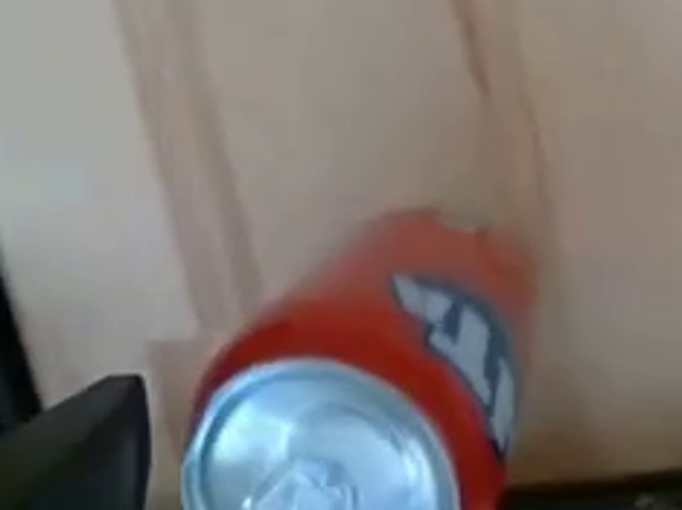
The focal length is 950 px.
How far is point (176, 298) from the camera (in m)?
0.314
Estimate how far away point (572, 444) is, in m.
0.290
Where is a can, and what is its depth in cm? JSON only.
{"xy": [362, 383], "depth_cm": 17.0}
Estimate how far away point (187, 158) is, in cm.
30.1
